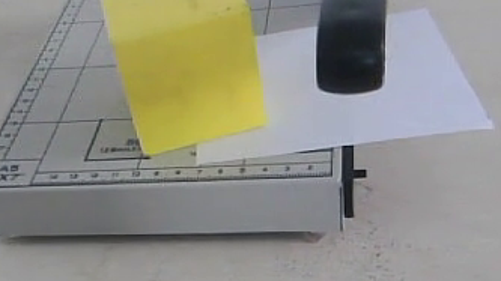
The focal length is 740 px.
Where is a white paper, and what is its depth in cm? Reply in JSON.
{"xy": [425, 98], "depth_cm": 34.5}
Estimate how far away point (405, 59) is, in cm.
37.0
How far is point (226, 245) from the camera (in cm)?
35.4
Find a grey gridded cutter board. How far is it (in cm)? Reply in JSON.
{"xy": [66, 170], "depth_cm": 35.0}
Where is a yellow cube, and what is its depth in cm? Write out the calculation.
Pixel: (176, 18)
Endpoints: (119, 70), (253, 35)
Size in pixels = sqrt((253 - 119)^2 + (70 - 35)^2) = 138 px
Actual size ≈ 5.9 cm
Distance from the camera = focal length * actual size / size in pixels = 740 * 5.9 / 138 = 31.6 cm
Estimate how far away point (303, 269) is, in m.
0.34
